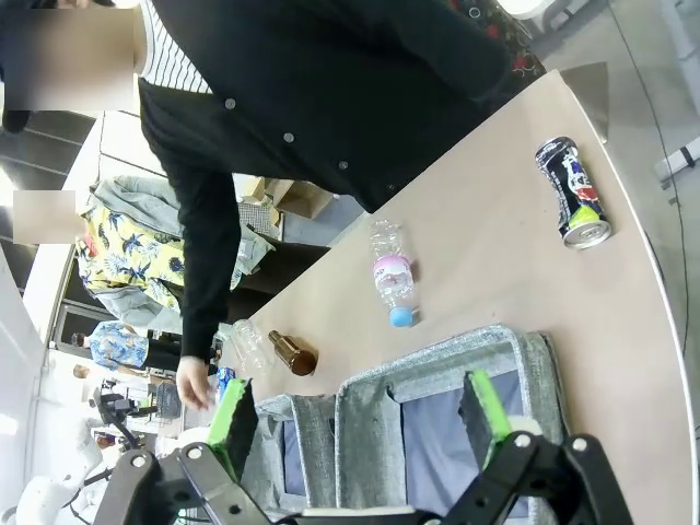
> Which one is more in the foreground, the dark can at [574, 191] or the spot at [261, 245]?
the dark can at [574, 191]
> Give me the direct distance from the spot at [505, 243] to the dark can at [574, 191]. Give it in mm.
128 mm
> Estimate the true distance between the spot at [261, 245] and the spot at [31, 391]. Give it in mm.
5315 mm
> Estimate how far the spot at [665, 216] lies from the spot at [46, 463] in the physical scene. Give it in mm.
6837 mm
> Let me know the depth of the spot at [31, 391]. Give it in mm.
4011 mm
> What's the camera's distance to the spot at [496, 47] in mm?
447 mm
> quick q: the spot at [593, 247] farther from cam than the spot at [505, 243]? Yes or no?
no
